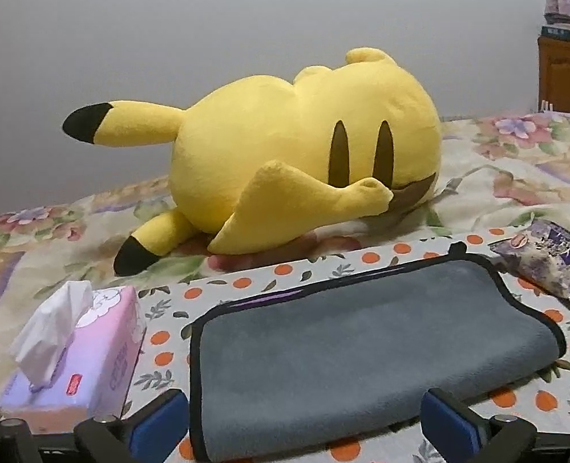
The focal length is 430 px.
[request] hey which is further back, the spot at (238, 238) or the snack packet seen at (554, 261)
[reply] the spot at (238, 238)
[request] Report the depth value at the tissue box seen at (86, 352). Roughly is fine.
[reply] 31 cm
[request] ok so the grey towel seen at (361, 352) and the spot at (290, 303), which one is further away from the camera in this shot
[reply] the spot at (290, 303)
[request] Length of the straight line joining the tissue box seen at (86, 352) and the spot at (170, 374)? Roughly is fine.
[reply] 8 cm
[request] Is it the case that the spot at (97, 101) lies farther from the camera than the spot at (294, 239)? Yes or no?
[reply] yes
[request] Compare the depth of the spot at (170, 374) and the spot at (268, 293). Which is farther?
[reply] the spot at (268, 293)
